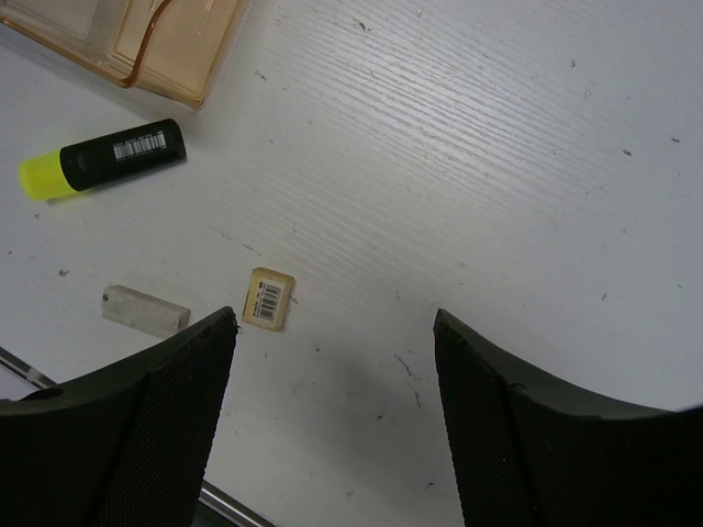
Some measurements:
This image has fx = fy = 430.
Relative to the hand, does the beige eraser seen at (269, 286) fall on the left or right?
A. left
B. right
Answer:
A
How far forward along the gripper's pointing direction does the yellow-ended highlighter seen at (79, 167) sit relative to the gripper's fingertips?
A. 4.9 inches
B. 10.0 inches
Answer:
A
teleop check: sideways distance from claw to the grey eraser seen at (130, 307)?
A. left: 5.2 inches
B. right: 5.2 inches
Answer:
A
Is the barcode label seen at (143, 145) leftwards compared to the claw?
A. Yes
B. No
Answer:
A
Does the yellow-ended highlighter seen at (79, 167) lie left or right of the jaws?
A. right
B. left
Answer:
B
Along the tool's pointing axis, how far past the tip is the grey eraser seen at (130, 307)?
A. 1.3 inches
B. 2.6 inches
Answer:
B
